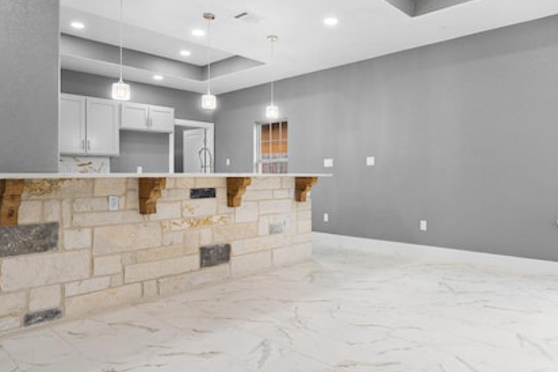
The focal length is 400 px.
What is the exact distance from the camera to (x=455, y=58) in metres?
4.86

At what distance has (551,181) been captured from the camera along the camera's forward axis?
416 centimetres

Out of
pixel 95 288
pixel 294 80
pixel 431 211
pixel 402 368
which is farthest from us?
pixel 294 80

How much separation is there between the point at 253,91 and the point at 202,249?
439cm

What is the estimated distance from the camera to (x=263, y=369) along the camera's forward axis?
210cm

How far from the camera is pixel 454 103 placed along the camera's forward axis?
16.0ft

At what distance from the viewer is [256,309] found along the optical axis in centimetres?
307

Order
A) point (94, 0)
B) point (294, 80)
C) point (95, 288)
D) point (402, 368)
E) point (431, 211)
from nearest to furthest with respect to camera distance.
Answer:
point (402, 368) < point (95, 288) < point (94, 0) < point (431, 211) < point (294, 80)

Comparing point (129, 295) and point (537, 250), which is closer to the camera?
point (129, 295)

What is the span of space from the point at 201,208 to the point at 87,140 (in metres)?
3.54

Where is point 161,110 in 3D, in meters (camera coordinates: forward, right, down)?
(7.23, -2.05, -1.34)

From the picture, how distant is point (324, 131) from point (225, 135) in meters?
2.38

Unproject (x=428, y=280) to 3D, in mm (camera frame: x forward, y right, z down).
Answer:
(3901, 1476, 931)

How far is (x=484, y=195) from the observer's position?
4.65 m

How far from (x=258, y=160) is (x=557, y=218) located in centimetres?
483

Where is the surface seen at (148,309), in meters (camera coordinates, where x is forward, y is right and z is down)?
(3.09, -0.97, 0.92)

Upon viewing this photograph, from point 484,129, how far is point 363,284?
2448 millimetres

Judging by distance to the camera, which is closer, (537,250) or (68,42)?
(537,250)

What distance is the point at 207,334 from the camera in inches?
102

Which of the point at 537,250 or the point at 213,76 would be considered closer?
the point at 537,250

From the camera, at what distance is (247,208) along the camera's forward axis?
4142 mm

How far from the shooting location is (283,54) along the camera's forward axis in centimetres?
566

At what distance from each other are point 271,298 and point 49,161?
207cm
